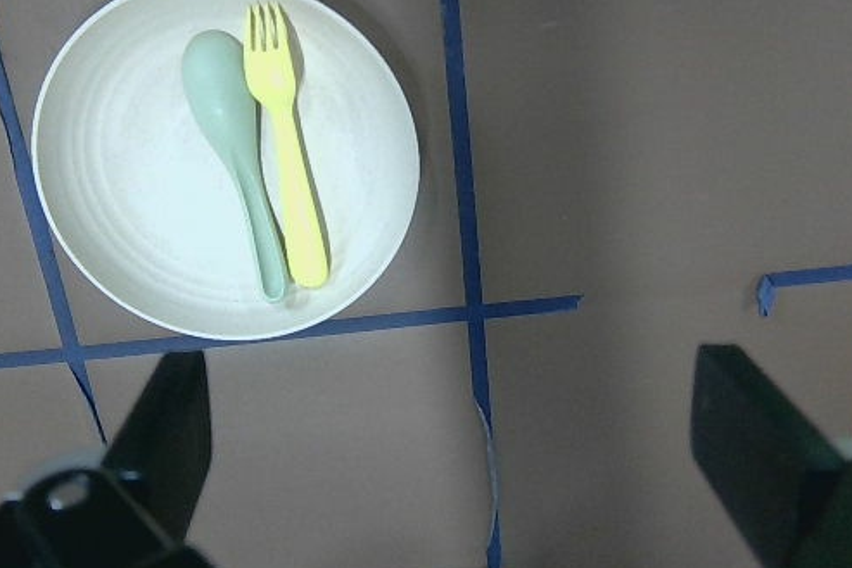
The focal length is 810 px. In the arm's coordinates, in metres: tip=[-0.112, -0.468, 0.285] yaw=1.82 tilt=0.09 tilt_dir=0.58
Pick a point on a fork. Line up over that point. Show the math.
Fork: at (267, 56)
Going straight down, the gripper lands at: (407, 93)
Offset right in the image: about -0.071 m
Offset up in the image: about 0.024 m
Image right, in the arm's axes = (cos(yaw), sin(yaw)) = (cos(1.82), sin(1.82)) = (-0.247, 0.969)
Image up, in the arm's axes = (-sin(yaw), cos(yaw)) = (-0.969, -0.247)
Move = offset right * image right + offset up * image up = -0.071 * (-0.247, 0.969) + 0.024 * (-0.969, -0.247) = (-0.006, -0.075) m
New position = tip + move = (-0.112, -0.468) + (-0.006, -0.075) = (-0.118, -0.543) m
Length of the move = sqrt((-0.006)^2 + (-0.075)^2) = 0.075 m
Lined up already (within 0.02 m)? 0.075 >= 0.02, so no
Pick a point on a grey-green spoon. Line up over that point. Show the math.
Grey-green spoon: at (225, 109)
Going straight down, the gripper lands at: (407, 93)
Offset right in the image: about -0.095 m
Offset up in the image: about -0.003 m
Image right, in the arm's axes = (cos(yaw), sin(yaw)) = (cos(1.82), sin(1.82)) = (-0.247, 0.969)
Image up, in the arm's axes = (-sin(yaw), cos(yaw)) = (-0.969, -0.247)
Move = offset right * image right + offset up * image up = -0.095 * (-0.247, 0.969) + (-0.003) * (-0.969, -0.247) = (0.026, -0.091) m
New position = tip + move = (-0.112, -0.468) + (0.026, -0.091) = (-0.086, -0.559) m
Length of the move = sqrt(0.026^2 + (-0.091)^2) = 0.095 m
Lined up already (within 0.02 m)? 0.095 >= 0.02, so no
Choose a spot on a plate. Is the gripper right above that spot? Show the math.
Plate: at (137, 194)
Going straight down, the gripper lands at: (407, 93)
Offset right in the image: about -0.150 m
Offset up in the image: about -0.054 m
Image right, in the arm's axes = (cos(yaw), sin(yaw)) = (cos(1.82), sin(1.82)) = (-0.247, 0.969)
Image up, in the arm's axes = (-sin(yaw), cos(yaw)) = (-0.969, -0.247)
Move = offset right * image right + offset up * image up = -0.150 * (-0.247, 0.969) + (-0.054) * (-0.969, -0.247) = (0.089, -0.132) m
New position = tip + move = (-0.112, -0.468) + (0.089, -0.132) = (-0.023, -0.600) m
Length of the move = sqrt(0.089^2 + (-0.132)^2) = 0.159 m
Lined up (within 0.02 m)? 0.159 >= 0.02, so no
